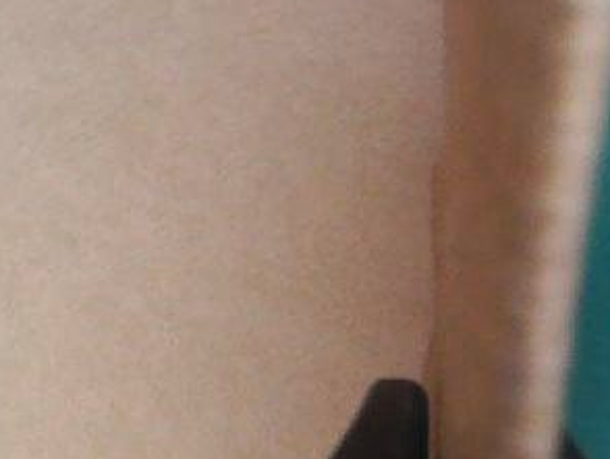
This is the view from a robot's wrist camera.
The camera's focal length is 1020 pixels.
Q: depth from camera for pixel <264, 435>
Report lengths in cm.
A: 17 cm or so.
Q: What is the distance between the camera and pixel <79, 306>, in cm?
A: Somewhere near 18 cm.
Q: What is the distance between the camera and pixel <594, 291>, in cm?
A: I'd estimate 15 cm.
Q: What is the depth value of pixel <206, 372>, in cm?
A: Pixel <206, 372> sits about 17 cm away.
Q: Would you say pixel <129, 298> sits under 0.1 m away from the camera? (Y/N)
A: N.
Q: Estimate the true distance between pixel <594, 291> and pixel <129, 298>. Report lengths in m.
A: 0.07 m or so.
